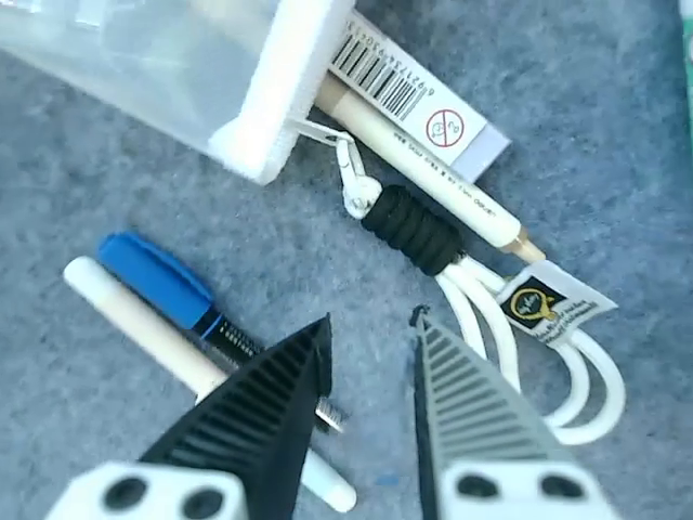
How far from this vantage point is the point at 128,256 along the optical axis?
6.19 inches

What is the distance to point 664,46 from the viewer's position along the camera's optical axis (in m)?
0.138

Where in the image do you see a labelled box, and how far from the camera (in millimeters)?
[421,103], 131 millimeters

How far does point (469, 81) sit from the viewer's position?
0.143 metres

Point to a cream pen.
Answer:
(421, 164)

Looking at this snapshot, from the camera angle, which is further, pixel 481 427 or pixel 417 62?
pixel 417 62

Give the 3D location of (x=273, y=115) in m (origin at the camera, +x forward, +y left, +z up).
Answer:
(0.112, 0.017, 0.033)

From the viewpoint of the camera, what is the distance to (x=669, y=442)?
18.7cm

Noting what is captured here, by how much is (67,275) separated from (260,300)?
64 mm

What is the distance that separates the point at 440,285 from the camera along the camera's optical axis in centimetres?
15.8

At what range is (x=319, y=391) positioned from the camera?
12.1 centimetres

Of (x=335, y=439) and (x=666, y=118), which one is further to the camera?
(x=335, y=439)

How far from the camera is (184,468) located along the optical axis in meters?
0.080

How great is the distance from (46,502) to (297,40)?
225mm

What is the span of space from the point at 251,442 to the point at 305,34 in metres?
0.083

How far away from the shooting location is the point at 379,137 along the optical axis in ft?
0.458

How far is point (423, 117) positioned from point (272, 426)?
0.287ft

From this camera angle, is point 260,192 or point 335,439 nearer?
point 260,192

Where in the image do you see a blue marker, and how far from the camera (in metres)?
(164,284), 0.160 metres

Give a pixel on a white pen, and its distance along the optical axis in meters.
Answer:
(141,324), 0.170 meters

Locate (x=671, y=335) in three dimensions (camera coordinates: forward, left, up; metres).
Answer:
(0.171, -0.112, -0.027)
